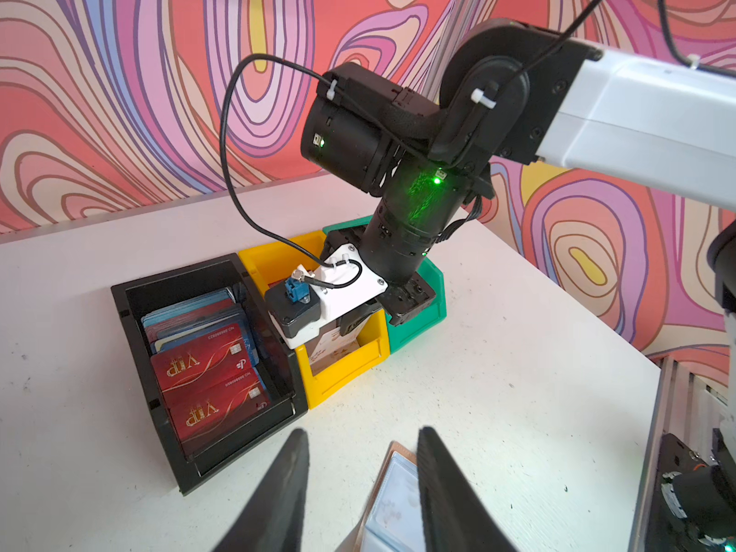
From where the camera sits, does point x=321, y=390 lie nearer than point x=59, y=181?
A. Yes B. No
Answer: A.
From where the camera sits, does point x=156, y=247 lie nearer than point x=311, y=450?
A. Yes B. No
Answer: B.
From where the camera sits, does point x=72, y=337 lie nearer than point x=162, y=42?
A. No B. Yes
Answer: B.
